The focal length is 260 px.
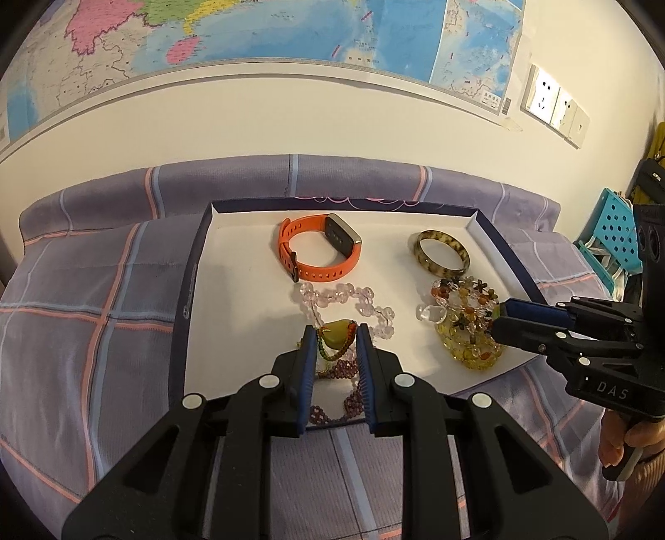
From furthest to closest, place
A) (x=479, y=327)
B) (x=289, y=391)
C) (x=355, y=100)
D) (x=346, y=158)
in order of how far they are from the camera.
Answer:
1. (x=346, y=158)
2. (x=355, y=100)
3. (x=479, y=327)
4. (x=289, y=391)

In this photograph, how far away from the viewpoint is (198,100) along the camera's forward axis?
0.647ft

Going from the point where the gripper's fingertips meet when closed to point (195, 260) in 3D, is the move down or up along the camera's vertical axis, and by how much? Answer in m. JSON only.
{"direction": "up", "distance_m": 0.040}

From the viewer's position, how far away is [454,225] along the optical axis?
278mm

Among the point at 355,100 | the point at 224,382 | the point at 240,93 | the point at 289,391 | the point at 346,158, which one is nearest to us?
the point at 289,391

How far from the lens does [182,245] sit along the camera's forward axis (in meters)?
0.201

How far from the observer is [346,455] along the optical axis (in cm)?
11.6

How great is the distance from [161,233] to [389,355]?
0.227 meters

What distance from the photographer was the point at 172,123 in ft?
0.674

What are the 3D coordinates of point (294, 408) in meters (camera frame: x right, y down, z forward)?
(-0.013, 0.044, 0.071)

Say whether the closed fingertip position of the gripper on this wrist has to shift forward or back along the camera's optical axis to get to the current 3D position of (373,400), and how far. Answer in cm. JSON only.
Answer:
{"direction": "back", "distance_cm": 5.7}

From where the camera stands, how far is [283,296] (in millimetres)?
182

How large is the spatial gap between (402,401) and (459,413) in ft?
0.067

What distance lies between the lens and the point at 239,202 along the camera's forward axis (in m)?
0.213

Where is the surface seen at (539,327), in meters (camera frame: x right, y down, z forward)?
(0.122, 0.035, 0.113)

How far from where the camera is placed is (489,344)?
0.547ft

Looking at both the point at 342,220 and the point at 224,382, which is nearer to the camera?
the point at 224,382

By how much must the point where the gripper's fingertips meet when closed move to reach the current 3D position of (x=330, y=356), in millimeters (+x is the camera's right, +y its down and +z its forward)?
(-2, 10, -5)

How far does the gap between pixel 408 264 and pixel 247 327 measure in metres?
0.147

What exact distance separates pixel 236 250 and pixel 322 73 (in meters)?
0.200

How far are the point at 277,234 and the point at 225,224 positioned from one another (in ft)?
0.165

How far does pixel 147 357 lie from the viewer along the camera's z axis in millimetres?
130

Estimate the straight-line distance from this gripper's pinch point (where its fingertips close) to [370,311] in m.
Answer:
0.059

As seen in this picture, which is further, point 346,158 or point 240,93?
point 346,158

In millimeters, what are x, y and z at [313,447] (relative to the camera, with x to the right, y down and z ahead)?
(-12, 100, 117)

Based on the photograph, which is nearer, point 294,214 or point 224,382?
point 224,382

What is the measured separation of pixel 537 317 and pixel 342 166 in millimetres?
247
